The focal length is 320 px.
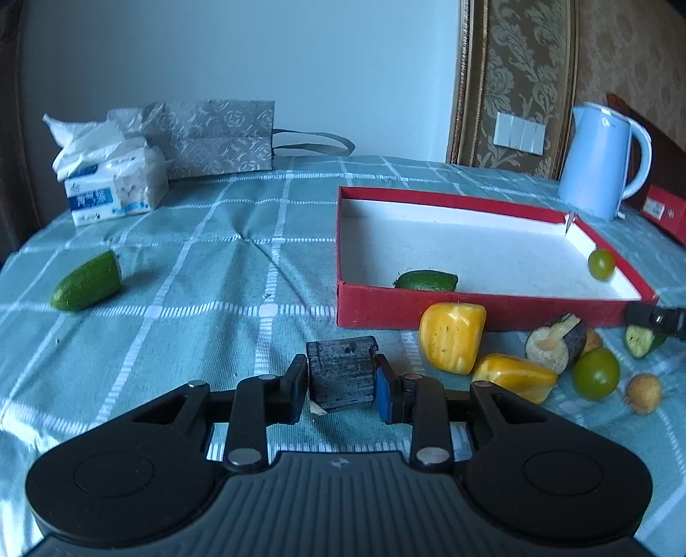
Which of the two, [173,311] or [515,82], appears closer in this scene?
[173,311]

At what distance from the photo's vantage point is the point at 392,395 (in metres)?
0.101

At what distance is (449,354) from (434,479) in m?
0.114

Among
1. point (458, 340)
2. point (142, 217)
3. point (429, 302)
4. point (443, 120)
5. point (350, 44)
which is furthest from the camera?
point (443, 120)

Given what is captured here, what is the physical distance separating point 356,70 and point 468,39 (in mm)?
284

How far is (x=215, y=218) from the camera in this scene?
0.333 metres

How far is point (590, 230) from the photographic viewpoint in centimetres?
30.9

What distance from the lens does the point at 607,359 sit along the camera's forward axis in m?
0.141

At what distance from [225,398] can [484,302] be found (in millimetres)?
158

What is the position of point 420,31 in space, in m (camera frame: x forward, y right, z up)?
(0.570, 0.193, 0.606)

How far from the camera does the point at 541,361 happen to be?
168mm

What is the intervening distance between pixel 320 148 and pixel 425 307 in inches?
20.38

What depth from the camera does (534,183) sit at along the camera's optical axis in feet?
1.957

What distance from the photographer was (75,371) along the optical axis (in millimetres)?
149

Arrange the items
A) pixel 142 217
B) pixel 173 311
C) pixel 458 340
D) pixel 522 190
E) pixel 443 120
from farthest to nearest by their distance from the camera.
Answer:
1. pixel 443 120
2. pixel 522 190
3. pixel 142 217
4. pixel 173 311
5. pixel 458 340

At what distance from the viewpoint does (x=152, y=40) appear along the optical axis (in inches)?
19.80

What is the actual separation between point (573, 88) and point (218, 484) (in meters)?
1.079

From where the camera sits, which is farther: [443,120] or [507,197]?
[443,120]

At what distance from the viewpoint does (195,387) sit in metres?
0.090

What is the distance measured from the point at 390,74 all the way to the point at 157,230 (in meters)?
0.630

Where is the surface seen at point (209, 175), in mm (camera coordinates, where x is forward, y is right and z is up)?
(466, -209, 177)

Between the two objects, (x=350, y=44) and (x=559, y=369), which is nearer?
(x=559, y=369)

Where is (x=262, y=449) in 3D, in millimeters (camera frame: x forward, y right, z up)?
(63, -17, -36)
